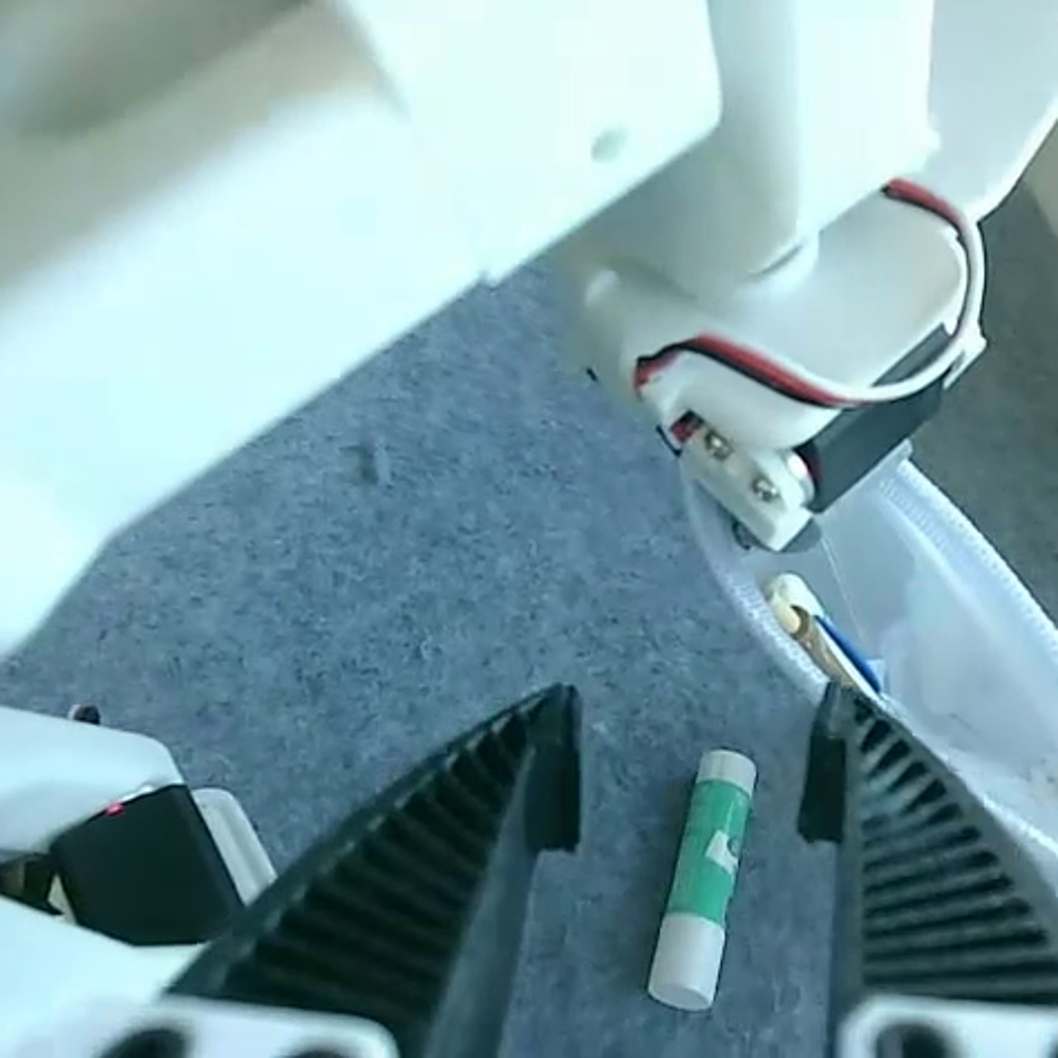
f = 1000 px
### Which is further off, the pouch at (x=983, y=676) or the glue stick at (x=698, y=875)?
the glue stick

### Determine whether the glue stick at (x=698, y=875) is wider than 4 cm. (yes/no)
no

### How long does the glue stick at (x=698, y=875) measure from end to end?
82 mm

